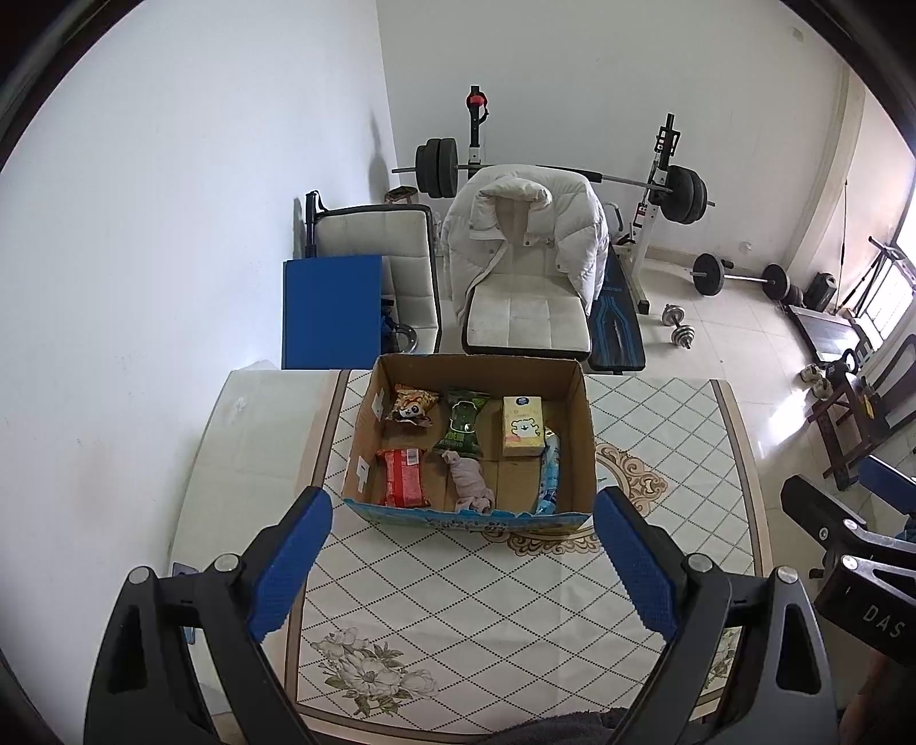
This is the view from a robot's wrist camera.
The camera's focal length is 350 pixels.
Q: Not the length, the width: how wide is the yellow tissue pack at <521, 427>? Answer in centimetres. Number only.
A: 6.6
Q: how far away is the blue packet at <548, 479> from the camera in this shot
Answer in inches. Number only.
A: 20.3
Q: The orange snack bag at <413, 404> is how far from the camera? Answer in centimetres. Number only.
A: 57.9
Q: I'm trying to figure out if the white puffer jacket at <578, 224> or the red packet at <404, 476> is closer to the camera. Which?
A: red packet
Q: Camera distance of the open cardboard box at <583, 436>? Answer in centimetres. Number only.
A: 50.0
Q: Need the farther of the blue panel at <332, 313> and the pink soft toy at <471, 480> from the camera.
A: blue panel
